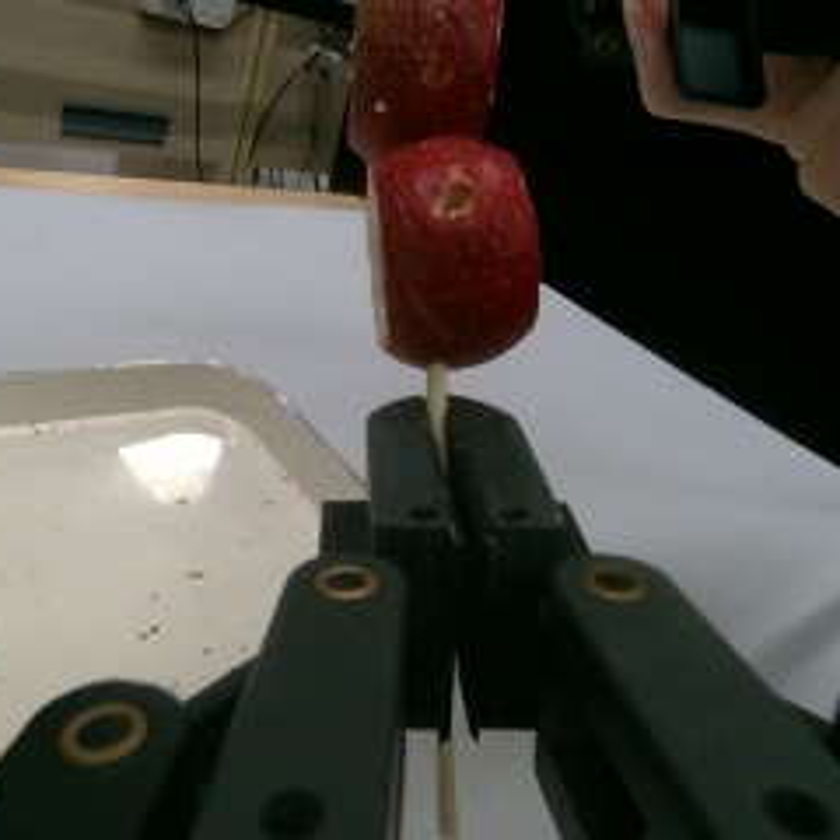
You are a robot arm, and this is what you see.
Width-wise, the red strawberry slice at pixel (453, 222) comes in at 2.0 cm.
The tray sits 22.7 cm from the camera.
The image puts the red strawberry slice at pixel (453, 222) at a depth of 8.7 cm.
